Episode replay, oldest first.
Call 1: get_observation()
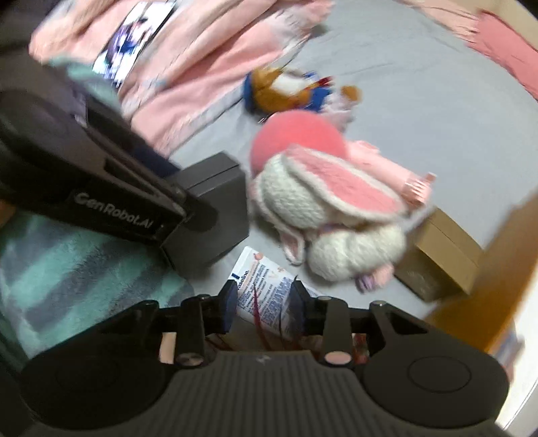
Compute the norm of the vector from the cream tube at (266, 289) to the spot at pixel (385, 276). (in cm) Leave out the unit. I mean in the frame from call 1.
9
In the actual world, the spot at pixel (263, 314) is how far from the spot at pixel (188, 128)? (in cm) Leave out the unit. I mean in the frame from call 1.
21
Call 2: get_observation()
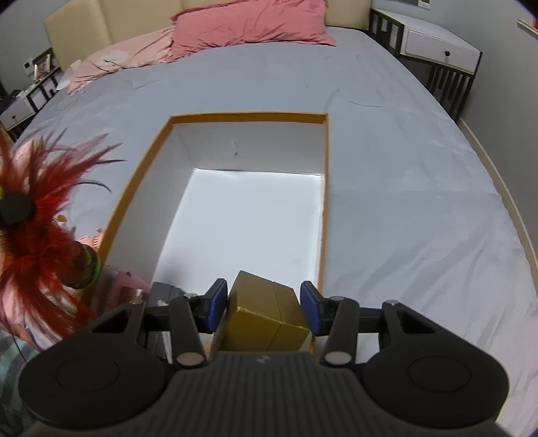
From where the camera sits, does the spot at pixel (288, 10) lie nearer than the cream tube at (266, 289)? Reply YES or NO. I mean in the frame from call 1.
NO
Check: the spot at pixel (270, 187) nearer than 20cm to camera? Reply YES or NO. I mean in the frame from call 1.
YES
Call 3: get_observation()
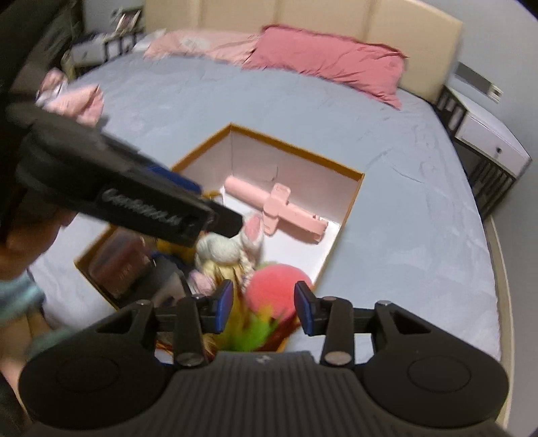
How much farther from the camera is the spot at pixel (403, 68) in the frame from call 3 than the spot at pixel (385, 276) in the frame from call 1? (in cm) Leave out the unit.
76
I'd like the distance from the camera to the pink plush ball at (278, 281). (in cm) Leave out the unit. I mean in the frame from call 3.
26
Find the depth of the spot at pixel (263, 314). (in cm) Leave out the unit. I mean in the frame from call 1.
19
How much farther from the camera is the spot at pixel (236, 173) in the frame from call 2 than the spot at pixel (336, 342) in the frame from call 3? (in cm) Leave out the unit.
33
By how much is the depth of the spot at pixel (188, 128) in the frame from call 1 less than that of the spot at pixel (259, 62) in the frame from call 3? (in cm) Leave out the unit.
63
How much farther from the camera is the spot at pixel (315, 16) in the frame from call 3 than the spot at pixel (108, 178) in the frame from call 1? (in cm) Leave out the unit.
84
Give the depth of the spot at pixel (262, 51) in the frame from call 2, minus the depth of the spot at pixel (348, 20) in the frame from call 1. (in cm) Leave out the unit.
30
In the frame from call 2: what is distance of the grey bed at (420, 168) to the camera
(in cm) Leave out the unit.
38
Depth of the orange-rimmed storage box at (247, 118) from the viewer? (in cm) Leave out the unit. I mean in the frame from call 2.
30
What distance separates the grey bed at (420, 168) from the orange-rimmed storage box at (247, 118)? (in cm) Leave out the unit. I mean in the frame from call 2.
32
